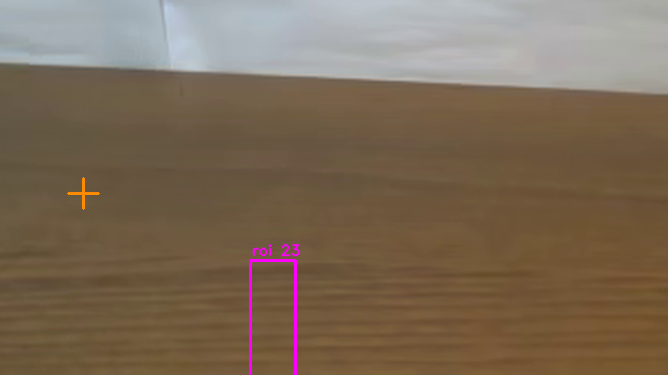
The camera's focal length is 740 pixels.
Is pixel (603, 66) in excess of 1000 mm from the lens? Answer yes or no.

no

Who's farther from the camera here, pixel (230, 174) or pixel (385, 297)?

pixel (230, 174)

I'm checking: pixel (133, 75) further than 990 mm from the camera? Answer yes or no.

no

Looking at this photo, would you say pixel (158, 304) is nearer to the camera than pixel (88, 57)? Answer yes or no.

yes

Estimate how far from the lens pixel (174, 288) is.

409 mm

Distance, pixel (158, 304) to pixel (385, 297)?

117 mm

